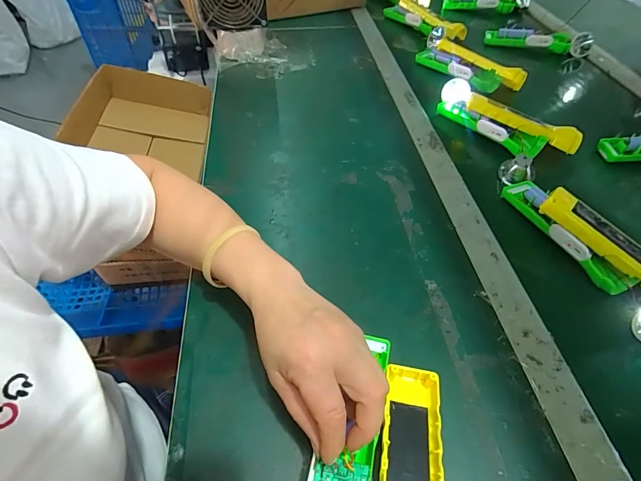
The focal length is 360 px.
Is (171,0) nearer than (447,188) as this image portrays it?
No

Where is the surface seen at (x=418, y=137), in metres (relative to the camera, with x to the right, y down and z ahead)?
(0.145, -0.151, 0.530)

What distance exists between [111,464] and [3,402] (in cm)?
7.5

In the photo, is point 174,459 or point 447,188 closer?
point 174,459

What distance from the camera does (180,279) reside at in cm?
57.8

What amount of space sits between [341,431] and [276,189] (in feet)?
1.01

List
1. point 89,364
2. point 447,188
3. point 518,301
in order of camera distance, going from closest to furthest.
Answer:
point 89,364 < point 518,301 < point 447,188

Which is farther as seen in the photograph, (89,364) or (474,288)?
(474,288)

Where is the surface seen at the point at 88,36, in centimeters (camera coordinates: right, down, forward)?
(-104.5, -91.8, 162.3)

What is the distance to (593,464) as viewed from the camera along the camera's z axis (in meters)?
0.27

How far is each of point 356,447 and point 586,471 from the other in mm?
184

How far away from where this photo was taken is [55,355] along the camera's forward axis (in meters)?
0.21

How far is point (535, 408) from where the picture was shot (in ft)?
0.97

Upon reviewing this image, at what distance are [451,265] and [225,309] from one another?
0.783ft

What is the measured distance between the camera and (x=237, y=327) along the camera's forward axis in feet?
1.10

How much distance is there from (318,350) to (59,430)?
14.7 centimetres

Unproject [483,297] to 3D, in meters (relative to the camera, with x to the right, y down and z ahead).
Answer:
(0.164, 0.058, 0.362)

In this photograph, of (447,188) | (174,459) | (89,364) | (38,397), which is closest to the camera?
(38,397)

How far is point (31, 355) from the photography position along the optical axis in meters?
0.20

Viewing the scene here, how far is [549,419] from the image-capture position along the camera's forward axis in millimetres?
290

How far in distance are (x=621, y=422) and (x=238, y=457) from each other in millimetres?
442

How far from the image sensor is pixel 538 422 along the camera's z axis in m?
0.29

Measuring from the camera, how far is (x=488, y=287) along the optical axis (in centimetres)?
36.8
